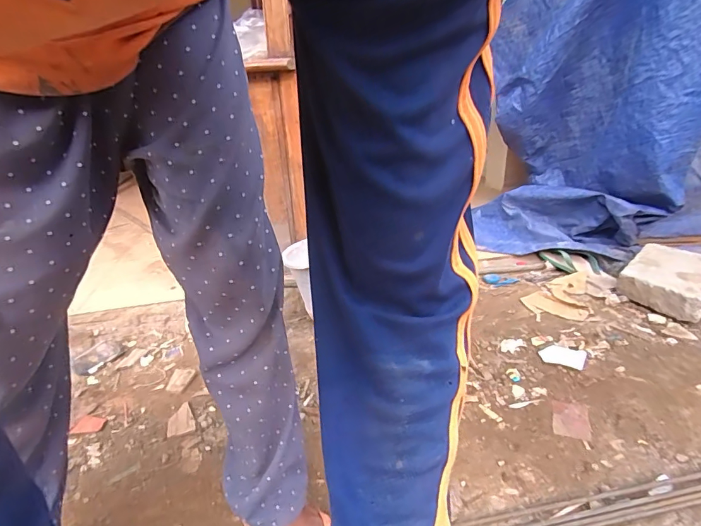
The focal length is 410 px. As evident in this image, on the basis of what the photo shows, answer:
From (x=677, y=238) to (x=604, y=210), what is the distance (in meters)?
0.471

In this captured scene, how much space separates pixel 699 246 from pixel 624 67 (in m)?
0.702

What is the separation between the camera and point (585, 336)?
1040 mm

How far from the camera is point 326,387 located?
0.269 metres

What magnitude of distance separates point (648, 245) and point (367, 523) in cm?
145.2

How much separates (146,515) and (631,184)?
4.998 ft

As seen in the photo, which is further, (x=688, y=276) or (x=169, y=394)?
(x=688, y=276)

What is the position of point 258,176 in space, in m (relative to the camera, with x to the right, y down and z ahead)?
(-0.106, -0.100, 0.469)

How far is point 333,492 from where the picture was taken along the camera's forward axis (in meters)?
0.261

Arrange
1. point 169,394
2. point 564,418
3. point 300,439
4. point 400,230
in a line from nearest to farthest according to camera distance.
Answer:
point 400,230, point 300,439, point 564,418, point 169,394

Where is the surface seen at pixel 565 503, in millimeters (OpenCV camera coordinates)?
(351, 393, 665)

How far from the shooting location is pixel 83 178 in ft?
1.402

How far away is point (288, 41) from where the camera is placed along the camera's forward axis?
1.055 metres

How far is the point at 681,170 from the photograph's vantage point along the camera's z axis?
121.2 cm

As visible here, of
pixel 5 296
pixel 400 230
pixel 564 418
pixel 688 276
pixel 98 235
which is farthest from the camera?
pixel 688 276

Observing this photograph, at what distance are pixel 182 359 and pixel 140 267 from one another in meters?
0.499

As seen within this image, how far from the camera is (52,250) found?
425 millimetres

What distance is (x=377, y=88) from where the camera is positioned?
18.9cm

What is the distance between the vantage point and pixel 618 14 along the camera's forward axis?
1200 mm

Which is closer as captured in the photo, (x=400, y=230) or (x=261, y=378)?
(x=400, y=230)

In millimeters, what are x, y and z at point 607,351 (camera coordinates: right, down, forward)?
(624, 216, 989)

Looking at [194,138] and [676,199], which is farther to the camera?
[676,199]

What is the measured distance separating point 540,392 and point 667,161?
2.725 ft
